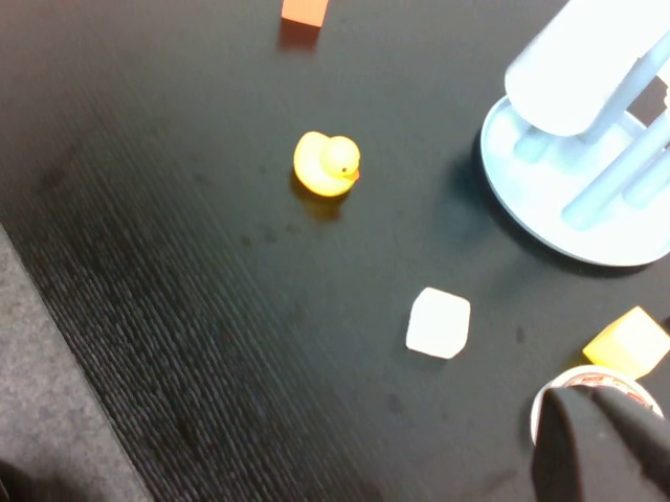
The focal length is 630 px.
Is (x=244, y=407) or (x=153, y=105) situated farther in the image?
(x=153, y=105)

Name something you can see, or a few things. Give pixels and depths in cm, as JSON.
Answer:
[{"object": "cup stand", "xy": [545, 226], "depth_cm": 50.2}]

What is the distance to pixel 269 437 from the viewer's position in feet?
1.24

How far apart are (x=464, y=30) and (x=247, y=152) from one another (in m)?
0.26

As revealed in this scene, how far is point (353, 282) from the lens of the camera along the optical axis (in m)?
0.44

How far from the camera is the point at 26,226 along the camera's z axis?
1.331ft

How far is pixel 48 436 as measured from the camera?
3.184ft

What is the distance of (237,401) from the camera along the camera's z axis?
0.38m

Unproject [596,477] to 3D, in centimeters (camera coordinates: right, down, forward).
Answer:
(3.5, 2.8, 8.3)

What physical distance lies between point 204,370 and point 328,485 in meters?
0.10

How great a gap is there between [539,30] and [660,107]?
13.9 cm

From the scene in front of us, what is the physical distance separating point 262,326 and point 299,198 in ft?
0.35

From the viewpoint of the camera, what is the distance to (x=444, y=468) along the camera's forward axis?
0.39 metres

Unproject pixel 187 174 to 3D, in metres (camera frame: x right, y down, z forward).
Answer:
(-0.099, -0.061, 0.452)

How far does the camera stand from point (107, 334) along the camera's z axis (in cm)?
38.5

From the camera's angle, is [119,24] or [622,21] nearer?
[622,21]

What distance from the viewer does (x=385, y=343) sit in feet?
1.39
